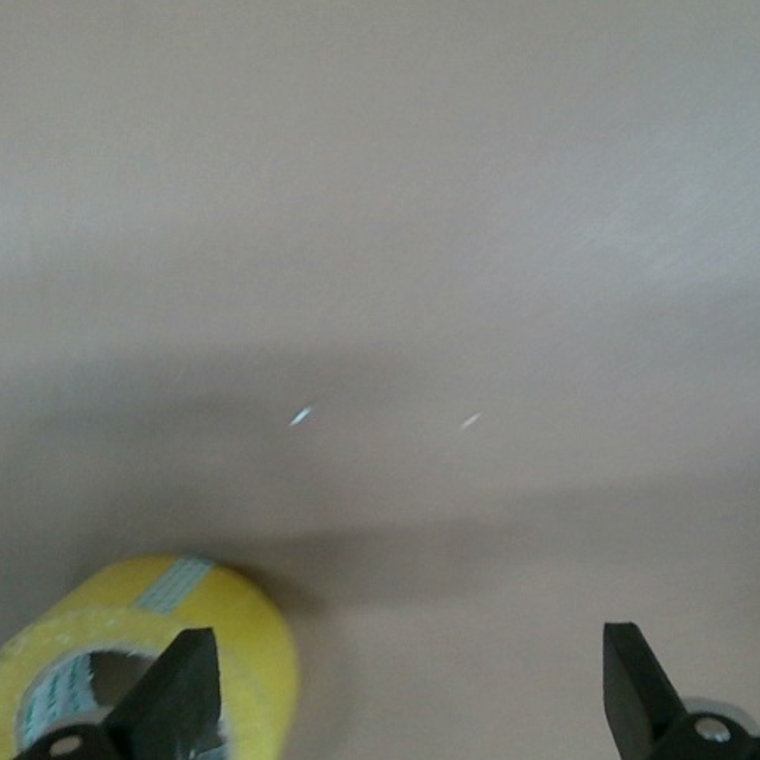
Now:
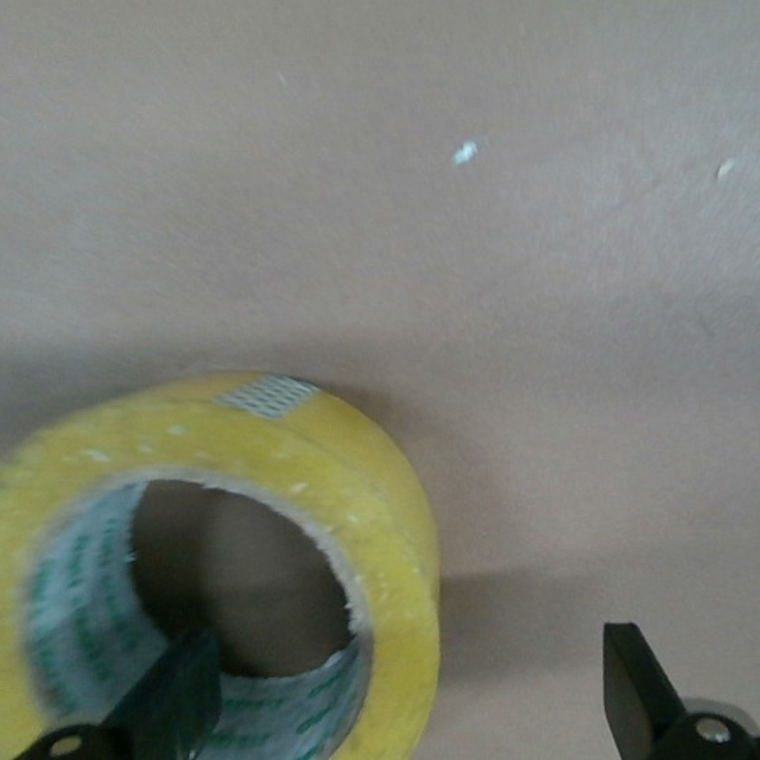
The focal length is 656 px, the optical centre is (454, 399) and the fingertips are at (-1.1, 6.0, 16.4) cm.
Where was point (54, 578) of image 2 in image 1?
[38, 706]
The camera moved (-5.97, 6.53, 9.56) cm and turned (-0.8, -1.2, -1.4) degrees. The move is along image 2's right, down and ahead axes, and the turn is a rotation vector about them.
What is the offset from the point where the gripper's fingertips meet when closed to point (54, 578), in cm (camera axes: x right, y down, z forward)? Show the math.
Same point in image 1: (38, 706)
Lens distortion: small
With the camera's turn undone = (38, 706) rotated by (0.8, 1.2, 1.4) degrees = (52, 681)
Parallax in y = 681 - 578 = 103 px
Pixels from centre = 681 - 399 = 282 px
Depth = (focal length * move down - pixels from centre * move ahead) / parallax = (656 * 6.53 - 282 * 9.56) / 103 = (4283.68 - 2695.92) / 103 = 1587.76 / 103 = 15.4 cm
Right of the camera = (x - centre x) * depth / focal length = (54 - 454) * 15.4 / 656 = -9.4 cm
Down from the camera = (y - centre y) * depth / focal length = (578 - 399) * 15.4 / 656 = 4.2 cm
From the fingertips = (right, down, depth) - fingertips = (-9.4, 4.2, 15.4) - (-1.1, 6.0, 16.4) = (-8.3, -1.8, -1.0) cm
Between the fingers? no
